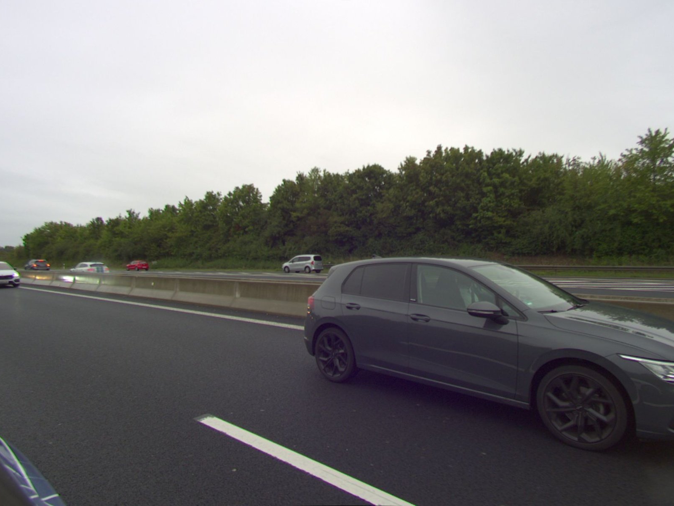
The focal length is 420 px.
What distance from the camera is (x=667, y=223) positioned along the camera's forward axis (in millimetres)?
32588

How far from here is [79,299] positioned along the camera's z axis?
57.6ft

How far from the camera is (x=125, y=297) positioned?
16.9 meters

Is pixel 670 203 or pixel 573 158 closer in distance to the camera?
pixel 670 203

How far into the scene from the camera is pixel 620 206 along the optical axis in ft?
111

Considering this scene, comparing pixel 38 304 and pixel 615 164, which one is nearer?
pixel 38 304

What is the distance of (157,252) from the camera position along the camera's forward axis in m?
71.7

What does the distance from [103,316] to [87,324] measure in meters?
1.85

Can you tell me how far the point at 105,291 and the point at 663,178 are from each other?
128ft

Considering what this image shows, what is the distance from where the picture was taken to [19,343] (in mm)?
7794

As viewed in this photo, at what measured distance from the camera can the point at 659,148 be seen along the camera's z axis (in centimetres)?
3326

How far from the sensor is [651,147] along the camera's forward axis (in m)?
33.6

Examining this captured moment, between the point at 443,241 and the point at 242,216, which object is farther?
the point at 242,216

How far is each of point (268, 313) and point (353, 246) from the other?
38.1 metres

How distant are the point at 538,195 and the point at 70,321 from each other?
42.0 metres

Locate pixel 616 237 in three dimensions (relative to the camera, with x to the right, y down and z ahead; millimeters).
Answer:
(22928, -1223, 33748)

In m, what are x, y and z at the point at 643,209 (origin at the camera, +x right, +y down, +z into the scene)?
(23.70, -3.25, 31.84)

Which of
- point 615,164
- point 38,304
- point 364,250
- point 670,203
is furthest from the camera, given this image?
point 364,250

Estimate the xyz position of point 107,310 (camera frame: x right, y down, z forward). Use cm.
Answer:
(-693, 168, 1290)

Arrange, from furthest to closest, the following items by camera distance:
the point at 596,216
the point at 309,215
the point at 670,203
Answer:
1. the point at 309,215
2. the point at 596,216
3. the point at 670,203

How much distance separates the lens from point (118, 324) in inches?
385

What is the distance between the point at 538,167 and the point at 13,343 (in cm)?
4388

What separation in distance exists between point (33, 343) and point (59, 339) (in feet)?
1.40
